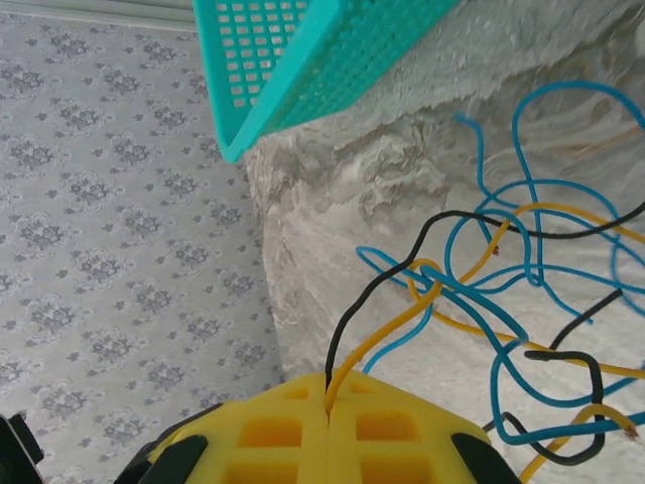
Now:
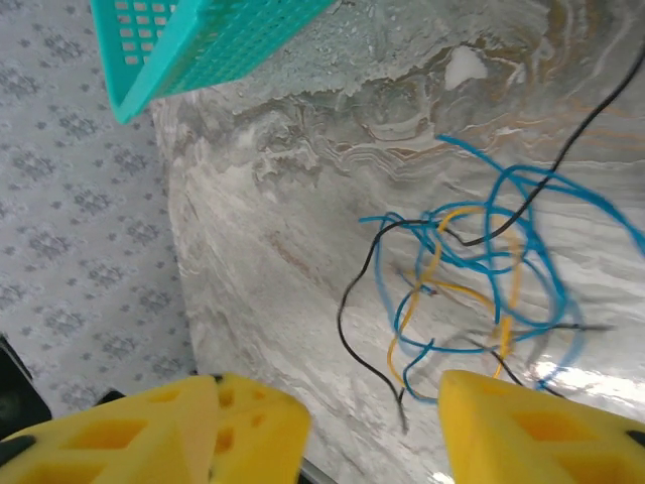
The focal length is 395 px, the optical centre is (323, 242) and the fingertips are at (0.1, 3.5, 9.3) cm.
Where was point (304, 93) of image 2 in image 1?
[423, 109]
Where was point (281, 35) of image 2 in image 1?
[387, 59]
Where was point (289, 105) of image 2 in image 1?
[404, 126]
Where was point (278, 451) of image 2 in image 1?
out of view
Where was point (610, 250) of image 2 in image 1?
out of view
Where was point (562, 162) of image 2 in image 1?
out of view
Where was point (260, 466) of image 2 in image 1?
out of view
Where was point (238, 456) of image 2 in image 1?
out of view
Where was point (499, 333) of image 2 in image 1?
out of view
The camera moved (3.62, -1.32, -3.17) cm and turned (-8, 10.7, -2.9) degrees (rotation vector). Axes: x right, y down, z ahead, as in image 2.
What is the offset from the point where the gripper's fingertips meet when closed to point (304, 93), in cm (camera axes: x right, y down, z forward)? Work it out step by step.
Same point in image 1: (423, 109)
Lens distortion: small
Corrected for the turn = (423, 109) rotated by (8, -10.7, 2.9) degrees = (359, 53)
Parallax in x = 359 - 304 = 55 px
Pixels from centre = 359 - 323 = 36 px
Depth = (focal length * move right - pixels from centre * move ahead) / parallax = (395 * 3.62 - 36 * (-3.17)) / 55 = (1429.9 - (-114.12)) / 55 = 1544.02 / 55 = 28.1 cm
Right of the camera = (x - centre x) * depth / focal length = (304 - 323) * 28.1 / 395 = -1.4 cm
Down from the camera = (y - centre y) * depth / focal length = (93 - 242) * 28.1 / 395 = -10.6 cm
From the fingertips = (right, down, depth) - fingertips = (-1.4, -10.6, 28.1) - (0.1, 3.5, 9.3) = (-1.5, -14.1, 18.8) cm
Between the fingers? no
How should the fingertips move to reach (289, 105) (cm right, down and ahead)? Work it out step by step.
Same point in image 1: (404, 126)
Lens distortion: small
Corrected for the turn = (404, 126) rotated by (8, -10.7, 2.9) degrees = (339, 69)
Parallax in x = 339 - 289 = 50 px
Pixels from centre = 339 - 323 = 16 px
Depth = (focal length * move right - pixels from centre * move ahead) / parallax = (395 * 3.62 - 16 * (-3.17)) / 50 = (1429.9 - (-50.72)) / 50 = 1480.62 / 50 = 29.6 cm
Right of the camera = (x - centre x) * depth / focal length = (289 - 323) * 29.6 / 395 = -2.5 cm
Down from the camera = (y - centre y) * depth / focal length = (105 - 242) * 29.6 / 395 = -10.3 cm
From the fingertips = (right, down, depth) - fingertips = (-2.5, -10.3, 29.6) - (0.1, 3.5, 9.3) = (-2.6, -13.8, 20.3) cm
Between the fingers? no
